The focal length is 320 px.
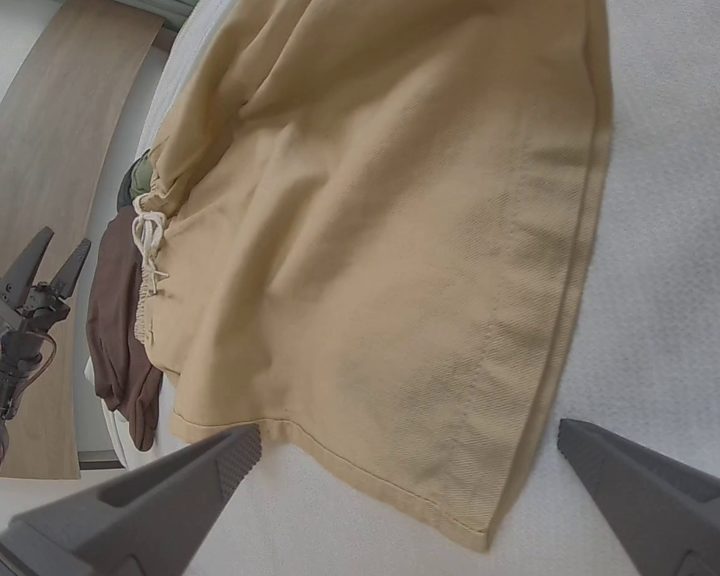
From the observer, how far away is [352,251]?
136mm

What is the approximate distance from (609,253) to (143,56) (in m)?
1.388

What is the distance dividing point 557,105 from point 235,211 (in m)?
0.212

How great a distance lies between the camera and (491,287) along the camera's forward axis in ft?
0.310

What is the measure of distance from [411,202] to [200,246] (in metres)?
0.225

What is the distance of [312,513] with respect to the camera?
5.76 inches

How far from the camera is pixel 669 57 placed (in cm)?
5.3

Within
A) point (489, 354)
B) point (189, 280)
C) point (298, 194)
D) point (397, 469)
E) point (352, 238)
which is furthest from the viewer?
point (189, 280)

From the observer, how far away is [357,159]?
122 mm

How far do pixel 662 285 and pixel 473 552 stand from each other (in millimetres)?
104

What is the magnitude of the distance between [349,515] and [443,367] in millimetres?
86

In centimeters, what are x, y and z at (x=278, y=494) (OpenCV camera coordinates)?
(-5.0, 11.8, 16.8)

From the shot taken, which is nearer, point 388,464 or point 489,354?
point 489,354

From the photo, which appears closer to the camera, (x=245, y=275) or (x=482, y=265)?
(x=482, y=265)

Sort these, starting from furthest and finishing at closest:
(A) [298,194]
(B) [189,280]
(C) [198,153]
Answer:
(B) [189,280], (C) [198,153], (A) [298,194]

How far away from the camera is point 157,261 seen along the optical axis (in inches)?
13.41

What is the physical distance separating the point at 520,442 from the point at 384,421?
0.172 ft

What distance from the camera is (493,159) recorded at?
0.094 metres

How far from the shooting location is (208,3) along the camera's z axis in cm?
66.4

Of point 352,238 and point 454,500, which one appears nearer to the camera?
point 454,500

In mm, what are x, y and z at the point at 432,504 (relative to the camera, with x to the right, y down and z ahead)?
(24, 78, 101)

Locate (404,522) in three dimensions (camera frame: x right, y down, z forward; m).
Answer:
(0.014, 0.091, 0.108)

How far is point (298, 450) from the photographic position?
6.17 inches
